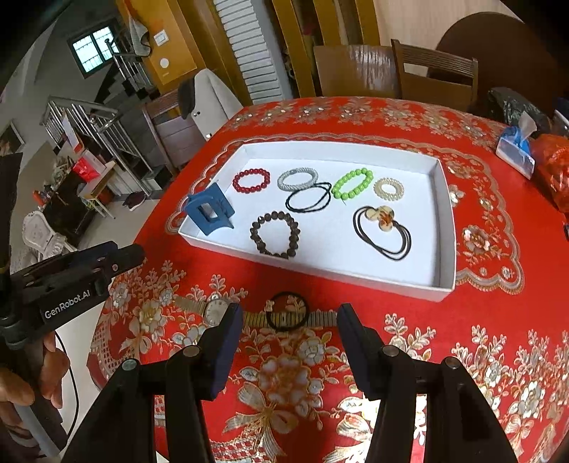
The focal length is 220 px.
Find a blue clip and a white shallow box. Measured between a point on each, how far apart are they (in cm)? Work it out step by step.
Blue clip: pixel (212, 196), depth ≈ 25.2 cm
White shallow box: pixel (330, 251), depth ≈ 24.4 cm
Difference across the image ≈ 15.6 cm
Depth difference = 25.2 - 24.4 = 0.8 cm
Straight-line distance = sqrt(difference across the image^2 + depth difference^2) = sqrt(15.6^2 + 0.8^2) = 15.6 cm
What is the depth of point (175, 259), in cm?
30.0
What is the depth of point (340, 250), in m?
0.241
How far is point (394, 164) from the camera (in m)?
0.288
